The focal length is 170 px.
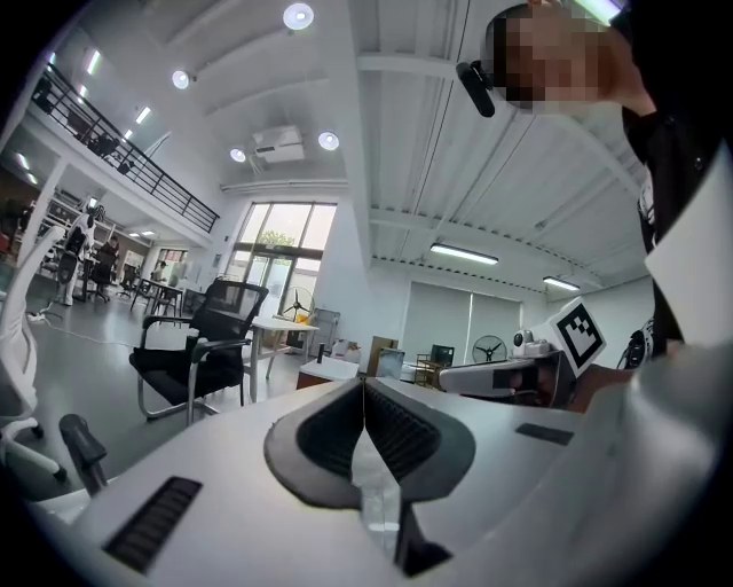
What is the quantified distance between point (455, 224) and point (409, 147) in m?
1.387

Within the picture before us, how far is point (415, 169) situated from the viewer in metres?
1.596

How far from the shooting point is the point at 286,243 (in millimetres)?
4787

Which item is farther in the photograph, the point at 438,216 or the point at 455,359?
the point at 455,359

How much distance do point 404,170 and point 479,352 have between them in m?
3.750

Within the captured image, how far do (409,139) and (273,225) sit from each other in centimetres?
503.4

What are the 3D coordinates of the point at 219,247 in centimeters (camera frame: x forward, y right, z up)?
(451.6, -464.2, 149.8)

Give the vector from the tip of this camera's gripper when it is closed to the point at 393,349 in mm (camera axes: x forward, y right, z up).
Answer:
(3324, 593, -1086)

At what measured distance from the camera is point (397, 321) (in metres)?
3.948

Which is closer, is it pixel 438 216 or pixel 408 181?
pixel 408 181

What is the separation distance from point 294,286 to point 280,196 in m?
3.080

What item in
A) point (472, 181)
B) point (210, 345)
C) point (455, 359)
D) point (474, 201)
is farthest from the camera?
point (455, 359)

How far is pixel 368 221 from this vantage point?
7.849ft

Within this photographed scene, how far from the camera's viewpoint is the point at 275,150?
3.472m

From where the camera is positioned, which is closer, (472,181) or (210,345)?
(210,345)

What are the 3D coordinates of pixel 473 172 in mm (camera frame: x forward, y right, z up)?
(1408, 1138, 1261)

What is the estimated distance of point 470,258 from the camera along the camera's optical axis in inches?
97.62

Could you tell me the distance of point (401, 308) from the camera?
4.000 metres

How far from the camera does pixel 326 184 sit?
445.3 cm

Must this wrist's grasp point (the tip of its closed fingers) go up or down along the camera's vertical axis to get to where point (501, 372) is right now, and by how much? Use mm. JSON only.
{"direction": "down", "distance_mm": 22}

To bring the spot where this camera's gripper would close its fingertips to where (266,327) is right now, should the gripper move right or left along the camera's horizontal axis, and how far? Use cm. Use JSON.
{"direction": "left", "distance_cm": 58.6}

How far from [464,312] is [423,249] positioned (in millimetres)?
1975

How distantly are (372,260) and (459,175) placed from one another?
114.06 inches

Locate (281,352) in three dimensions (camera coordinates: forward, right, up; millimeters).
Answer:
(1720, -897, -638)

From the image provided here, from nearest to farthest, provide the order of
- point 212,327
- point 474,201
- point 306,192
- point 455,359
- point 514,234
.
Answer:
point 212,327
point 474,201
point 514,234
point 455,359
point 306,192

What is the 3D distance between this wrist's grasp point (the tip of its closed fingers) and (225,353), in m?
1.100

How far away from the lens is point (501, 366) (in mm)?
135
